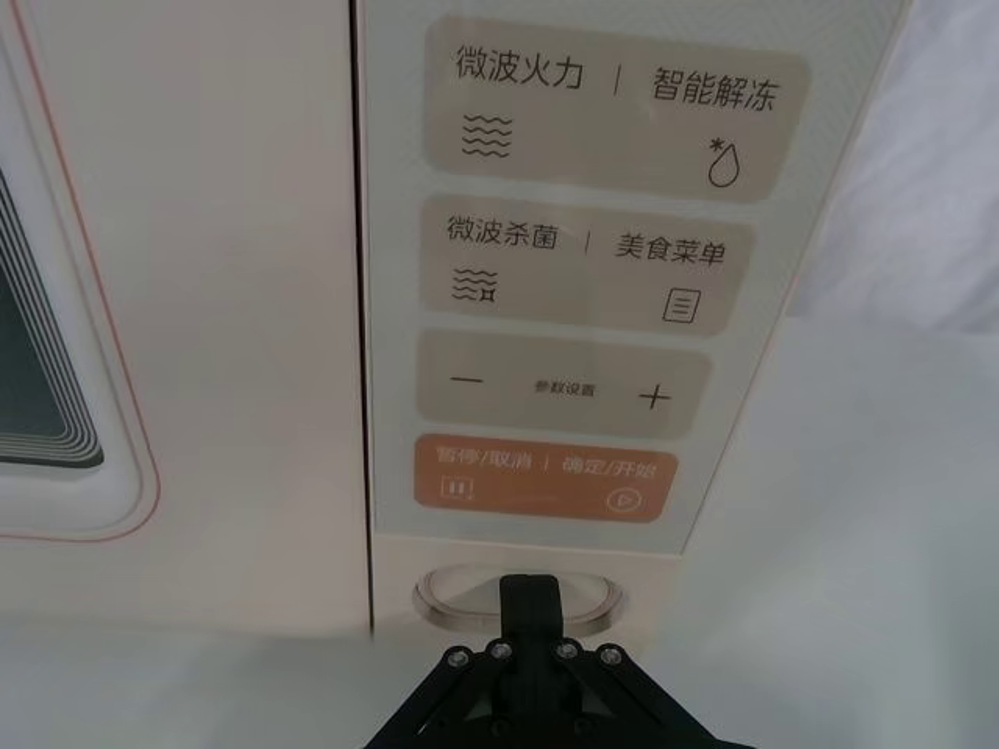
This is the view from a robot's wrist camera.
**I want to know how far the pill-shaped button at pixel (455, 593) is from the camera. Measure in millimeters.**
164mm.

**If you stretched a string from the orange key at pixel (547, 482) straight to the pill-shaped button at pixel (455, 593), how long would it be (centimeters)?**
4.8cm.

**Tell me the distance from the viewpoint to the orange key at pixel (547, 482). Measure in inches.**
5.5in.

